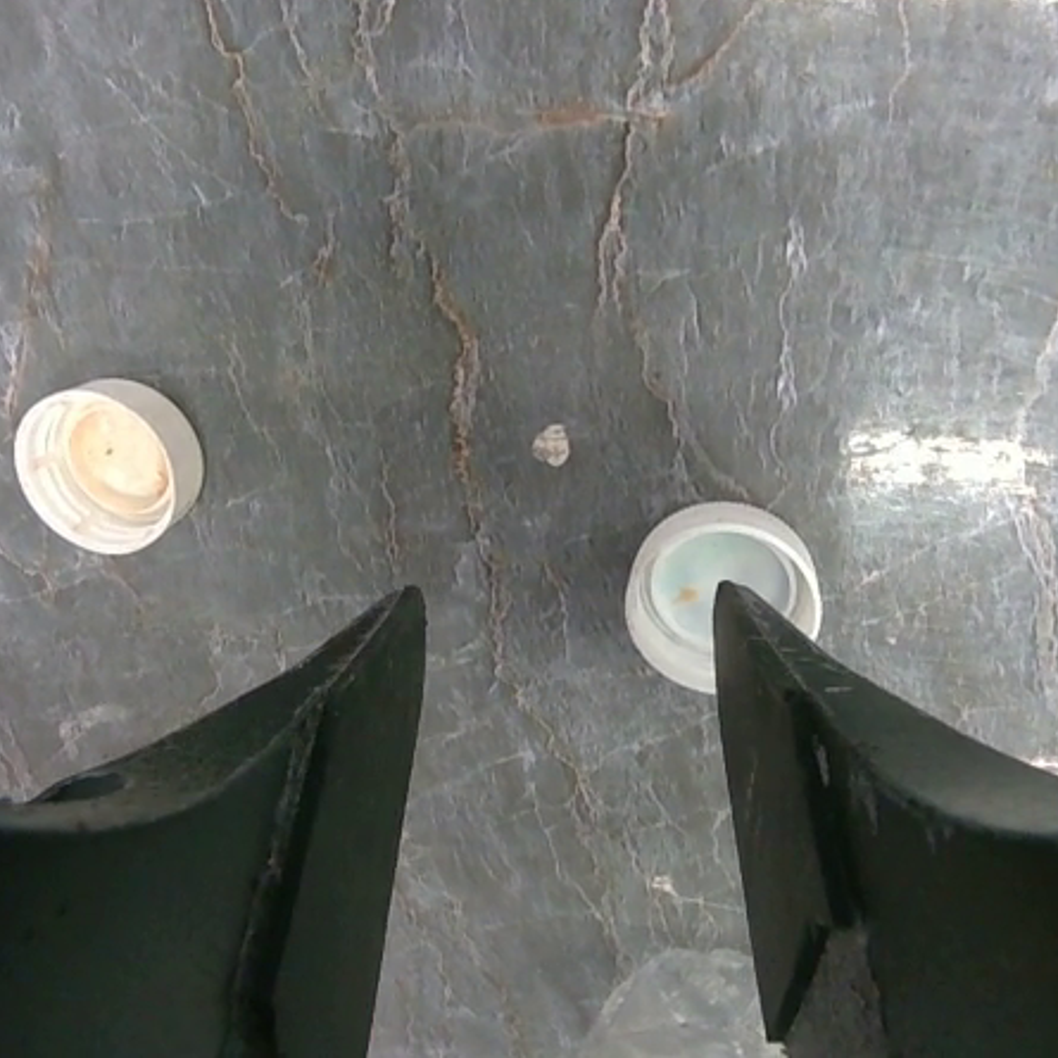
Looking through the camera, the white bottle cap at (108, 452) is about 16.9 cm away.
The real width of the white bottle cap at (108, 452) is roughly 3.2 cm.
